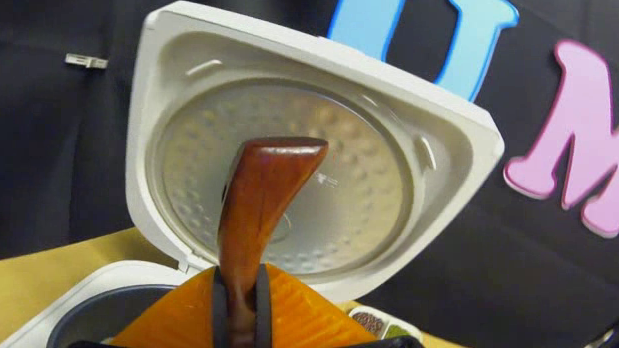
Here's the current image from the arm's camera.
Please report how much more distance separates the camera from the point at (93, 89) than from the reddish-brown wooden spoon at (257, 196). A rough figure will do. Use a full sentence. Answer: The range offset of the point at (93, 89) beyond the reddish-brown wooden spoon at (257, 196) is 547 millimetres.
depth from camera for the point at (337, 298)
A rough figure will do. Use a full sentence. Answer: The point at (337, 298) sits 266 millimetres from the camera.
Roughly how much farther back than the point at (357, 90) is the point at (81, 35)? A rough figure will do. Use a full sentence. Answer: From the viewpoint, the point at (81, 35) is farther than the point at (357, 90) by approximately 405 millimetres.
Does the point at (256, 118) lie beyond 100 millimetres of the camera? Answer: yep
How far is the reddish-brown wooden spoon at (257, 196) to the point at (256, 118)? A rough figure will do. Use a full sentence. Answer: The estimated distance from the point at (256, 118) to the reddish-brown wooden spoon at (257, 196) is 93 millimetres.
